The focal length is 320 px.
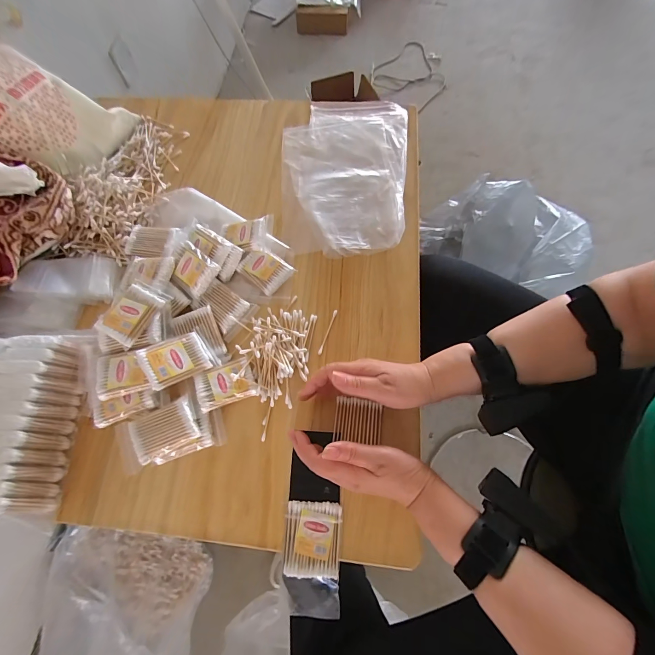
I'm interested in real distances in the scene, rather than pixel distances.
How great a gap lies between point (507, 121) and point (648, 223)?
66.9 cm

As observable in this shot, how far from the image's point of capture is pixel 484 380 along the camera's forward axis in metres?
0.345

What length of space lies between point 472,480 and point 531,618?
0.641 metres

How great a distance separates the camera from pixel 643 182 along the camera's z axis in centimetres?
115.3

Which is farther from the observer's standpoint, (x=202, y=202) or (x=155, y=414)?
(x=202, y=202)

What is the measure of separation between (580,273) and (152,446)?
3.342ft

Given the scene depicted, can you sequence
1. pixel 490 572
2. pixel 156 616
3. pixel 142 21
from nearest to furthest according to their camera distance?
pixel 490 572 < pixel 156 616 < pixel 142 21

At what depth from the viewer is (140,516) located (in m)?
0.379

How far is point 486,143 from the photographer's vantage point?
134.4 centimetres

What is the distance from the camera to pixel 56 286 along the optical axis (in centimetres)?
47.1

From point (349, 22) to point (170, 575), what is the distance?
2.137 meters

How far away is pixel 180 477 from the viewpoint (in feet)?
1.291

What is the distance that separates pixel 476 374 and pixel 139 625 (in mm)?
884

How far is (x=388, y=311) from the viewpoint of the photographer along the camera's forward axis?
47.0 cm

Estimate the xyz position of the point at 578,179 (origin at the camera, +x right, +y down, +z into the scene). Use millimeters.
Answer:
(908, -536, 1173)

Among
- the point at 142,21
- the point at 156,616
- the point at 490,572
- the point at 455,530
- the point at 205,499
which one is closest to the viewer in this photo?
the point at 490,572

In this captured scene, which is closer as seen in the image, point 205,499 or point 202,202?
point 205,499

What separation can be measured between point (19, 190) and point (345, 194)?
48.3 centimetres

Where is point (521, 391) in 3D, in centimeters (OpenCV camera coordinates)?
(20.4, 6.7, 33.7)

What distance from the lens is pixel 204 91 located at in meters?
1.238

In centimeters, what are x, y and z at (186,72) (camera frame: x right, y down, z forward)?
(-50.4, -90.7, 116.3)

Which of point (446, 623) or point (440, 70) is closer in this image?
point (446, 623)

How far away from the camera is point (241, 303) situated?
1.552ft
